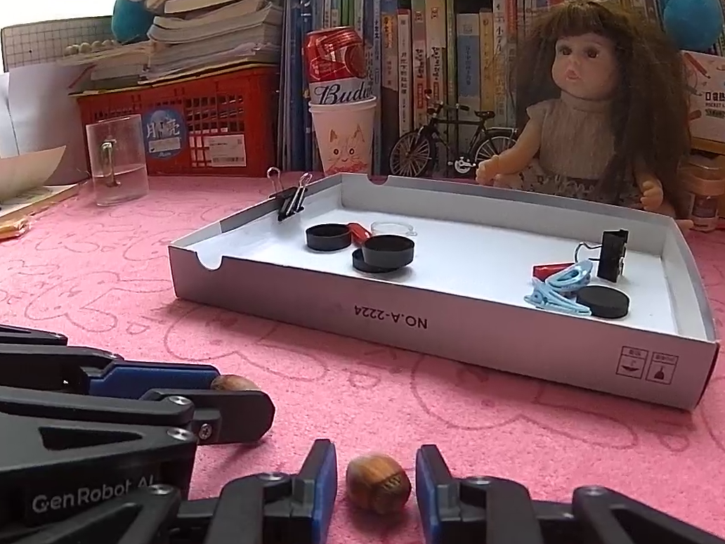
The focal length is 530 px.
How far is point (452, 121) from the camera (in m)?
0.588
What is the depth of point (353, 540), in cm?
15.7
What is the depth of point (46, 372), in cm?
16.2
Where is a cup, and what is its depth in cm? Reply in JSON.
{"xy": [343, 128], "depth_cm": 55.0}
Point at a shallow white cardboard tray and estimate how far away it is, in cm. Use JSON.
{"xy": [460, 306], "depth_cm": 23.2}
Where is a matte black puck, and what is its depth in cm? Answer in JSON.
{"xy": [609, 303], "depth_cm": 28.6}
